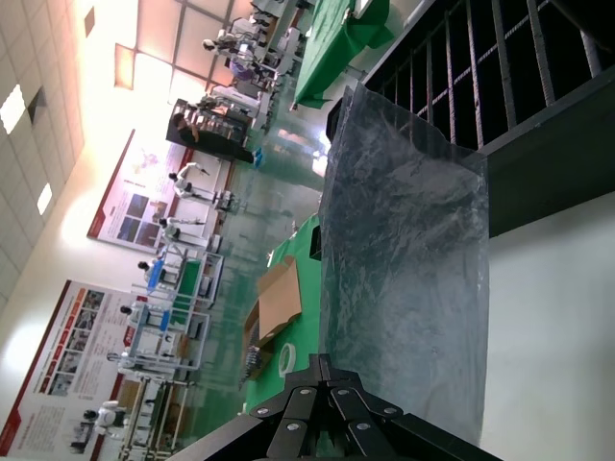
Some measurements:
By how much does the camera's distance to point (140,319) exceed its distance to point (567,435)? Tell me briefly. 6.00 metres more distance.
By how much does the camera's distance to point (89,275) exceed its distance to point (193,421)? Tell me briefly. 1.71 metres more distance.
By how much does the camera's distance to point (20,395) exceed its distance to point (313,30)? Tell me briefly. 4.11 metres more distance.
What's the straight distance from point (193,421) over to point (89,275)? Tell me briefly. approx 3.60 metres
